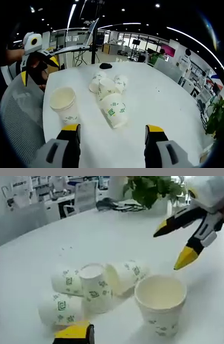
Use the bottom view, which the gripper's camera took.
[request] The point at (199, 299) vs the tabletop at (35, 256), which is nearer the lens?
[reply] point at (199, 299)
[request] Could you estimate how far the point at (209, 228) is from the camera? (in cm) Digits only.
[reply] 23.0
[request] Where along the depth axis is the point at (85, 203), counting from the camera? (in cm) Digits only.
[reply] 242.9
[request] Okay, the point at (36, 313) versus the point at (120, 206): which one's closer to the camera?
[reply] point at (36, 313)
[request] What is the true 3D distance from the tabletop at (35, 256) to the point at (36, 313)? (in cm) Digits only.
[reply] 35.9
